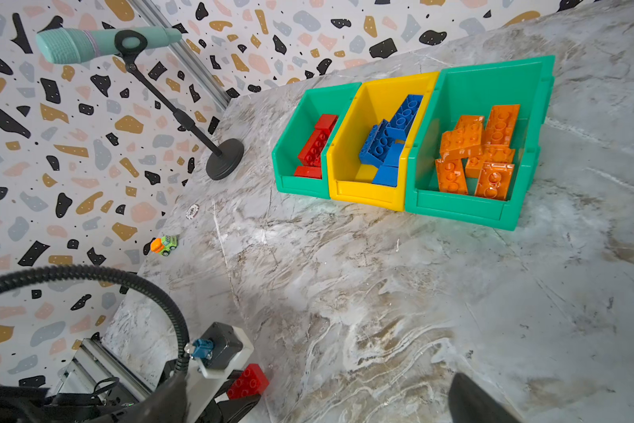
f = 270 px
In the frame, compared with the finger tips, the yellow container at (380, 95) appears higher.
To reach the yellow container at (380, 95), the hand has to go right.
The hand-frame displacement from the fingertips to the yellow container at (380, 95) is 0.096 m right, 0.087 m up and 0.414 m forward.
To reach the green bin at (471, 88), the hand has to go right.
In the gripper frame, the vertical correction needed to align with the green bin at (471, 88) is 0.095 m up.
